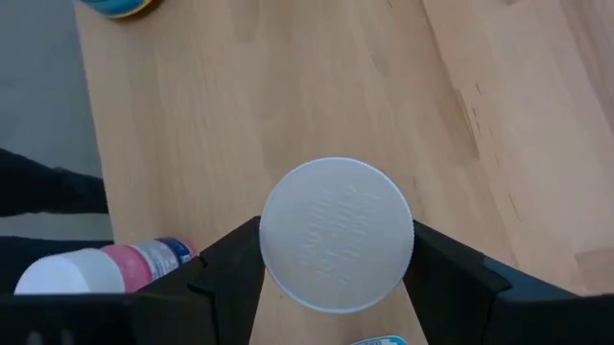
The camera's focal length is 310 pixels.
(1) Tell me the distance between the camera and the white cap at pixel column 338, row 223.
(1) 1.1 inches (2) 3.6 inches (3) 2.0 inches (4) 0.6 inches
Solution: 2
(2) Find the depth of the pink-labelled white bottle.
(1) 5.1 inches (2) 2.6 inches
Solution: 1
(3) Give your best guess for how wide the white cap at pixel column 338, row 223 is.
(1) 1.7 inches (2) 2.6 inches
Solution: 1
